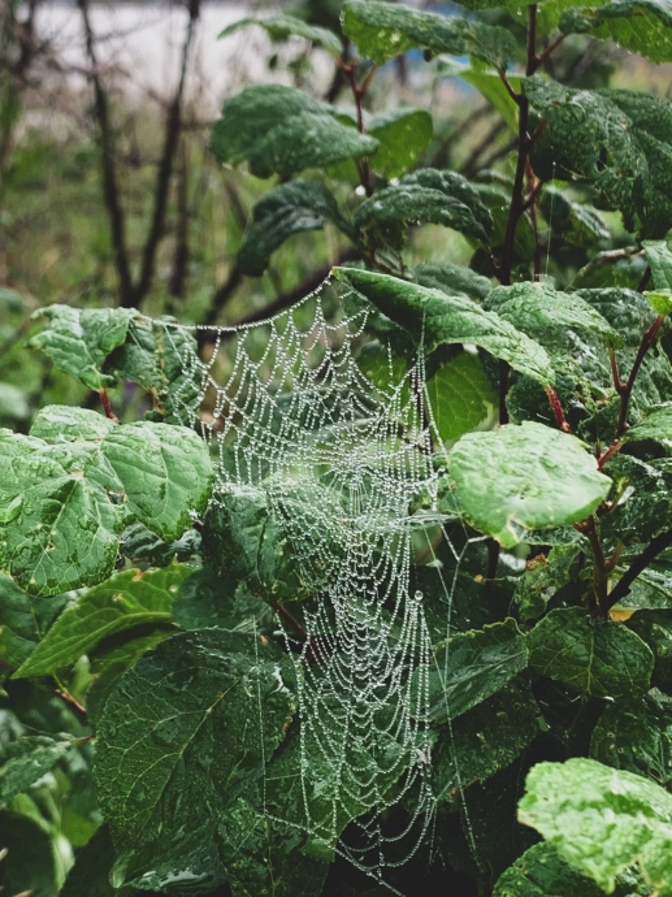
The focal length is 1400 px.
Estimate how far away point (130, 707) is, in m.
0.524
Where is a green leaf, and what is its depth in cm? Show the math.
Location: (186, 752)
Opposite edges: (129, 882), (238, 635)
Apparent size = sqrt((238 - 129)^2 + (882 - 635)^2) = 270 px
Physical size ≈ 10.1 cm
Distance from the camera = focal length * physical size / apparent size = 1400 * 10.1 / 270 = 52.4 cm
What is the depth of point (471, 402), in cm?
61.2
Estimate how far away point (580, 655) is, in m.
0.489
